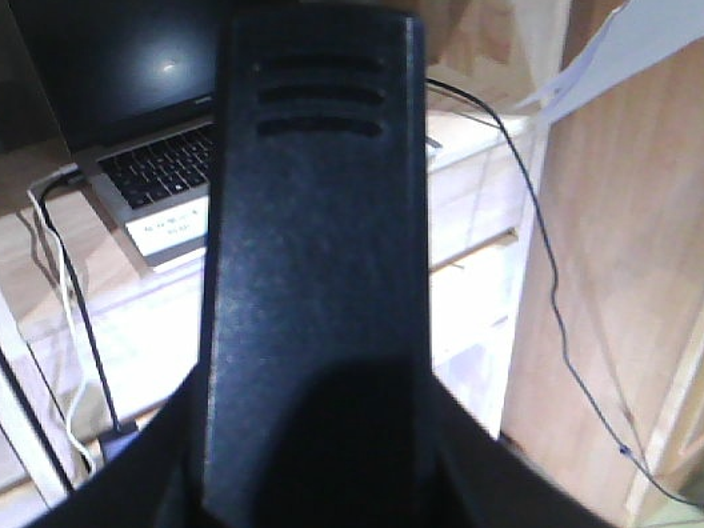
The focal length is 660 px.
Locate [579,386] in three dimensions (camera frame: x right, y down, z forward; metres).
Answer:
(0.353, 0.190, 1.065)

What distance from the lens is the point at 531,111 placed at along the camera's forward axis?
0.788m

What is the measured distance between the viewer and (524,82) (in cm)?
75.4

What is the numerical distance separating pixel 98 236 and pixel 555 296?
0.676 m

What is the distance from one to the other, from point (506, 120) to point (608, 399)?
0.506 meters

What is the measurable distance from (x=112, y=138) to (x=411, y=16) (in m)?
0.675

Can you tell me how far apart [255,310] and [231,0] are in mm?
753

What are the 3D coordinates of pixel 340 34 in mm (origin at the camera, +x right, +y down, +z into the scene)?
(-2, -33, 92)

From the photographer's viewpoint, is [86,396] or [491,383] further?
[491,383]

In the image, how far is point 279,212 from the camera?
8.7 centimetres

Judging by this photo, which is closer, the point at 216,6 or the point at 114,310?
the point at 114,310

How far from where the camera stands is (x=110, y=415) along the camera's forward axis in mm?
610

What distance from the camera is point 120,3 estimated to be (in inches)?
26.94

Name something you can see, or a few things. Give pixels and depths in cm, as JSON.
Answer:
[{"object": "stapler", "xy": [318, 244], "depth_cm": 8.6}]

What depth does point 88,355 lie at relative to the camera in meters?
0.556

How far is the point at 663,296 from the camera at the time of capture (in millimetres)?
903

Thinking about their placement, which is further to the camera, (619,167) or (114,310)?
(619,167)

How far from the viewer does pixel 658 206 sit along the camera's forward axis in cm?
81.8
